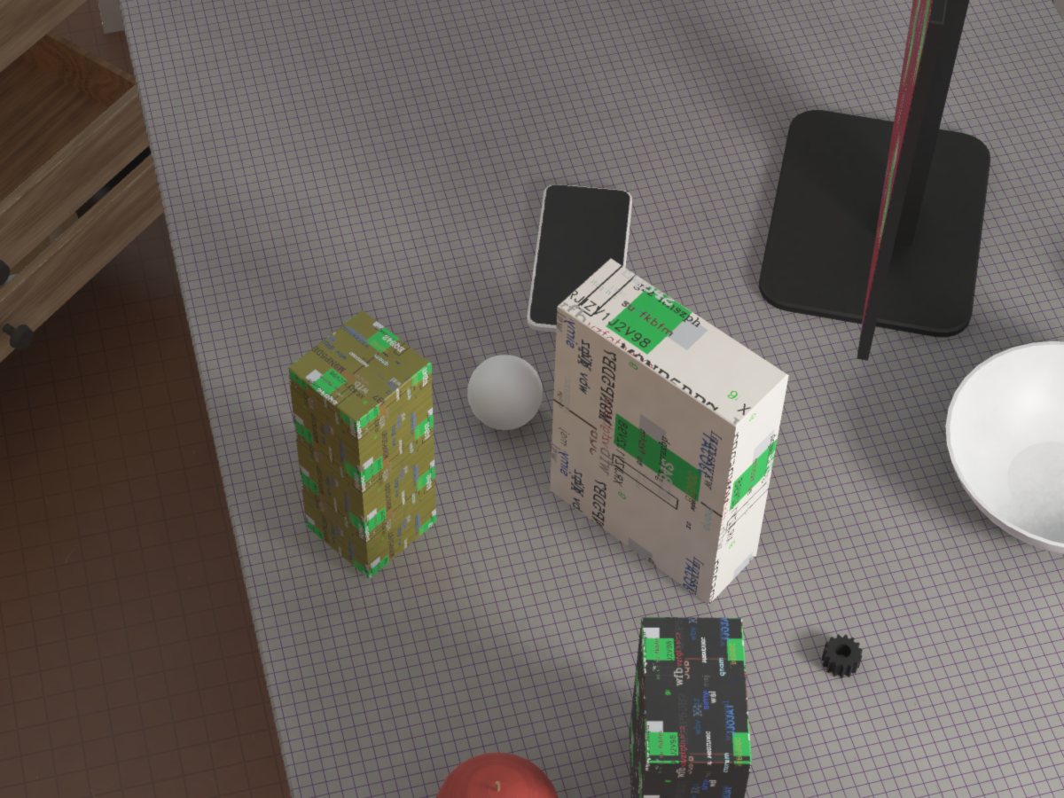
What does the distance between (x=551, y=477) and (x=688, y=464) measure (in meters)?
0.174

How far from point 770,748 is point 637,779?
0.454 ft

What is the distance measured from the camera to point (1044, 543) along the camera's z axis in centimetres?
157.6

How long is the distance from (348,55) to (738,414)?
2.147 ft

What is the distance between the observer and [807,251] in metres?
1.796

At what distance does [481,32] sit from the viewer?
6.410 feet

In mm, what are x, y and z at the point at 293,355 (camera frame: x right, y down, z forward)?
(-186, -34, 1736)

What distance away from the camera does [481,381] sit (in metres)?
1.662

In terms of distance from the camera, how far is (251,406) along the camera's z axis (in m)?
1.706

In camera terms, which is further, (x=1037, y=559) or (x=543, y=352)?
(x=543, y=352)

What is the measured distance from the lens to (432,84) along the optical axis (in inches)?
75.37

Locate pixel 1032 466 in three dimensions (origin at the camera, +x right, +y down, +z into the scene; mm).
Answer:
(378, 51, 1680)

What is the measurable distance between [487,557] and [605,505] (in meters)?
0.094

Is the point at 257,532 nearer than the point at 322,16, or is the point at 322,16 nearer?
the point at 257,532

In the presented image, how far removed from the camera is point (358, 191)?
6.037ft

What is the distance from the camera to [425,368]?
4.885 feet

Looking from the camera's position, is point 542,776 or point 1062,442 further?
point 1062,442
